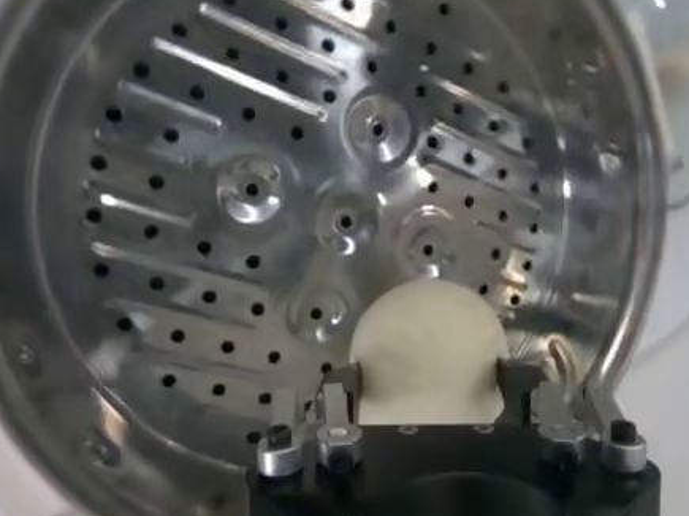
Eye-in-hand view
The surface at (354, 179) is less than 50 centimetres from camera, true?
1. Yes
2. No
1
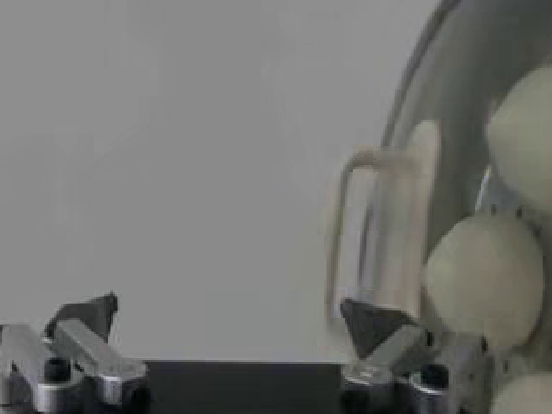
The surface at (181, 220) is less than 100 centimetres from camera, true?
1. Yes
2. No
1
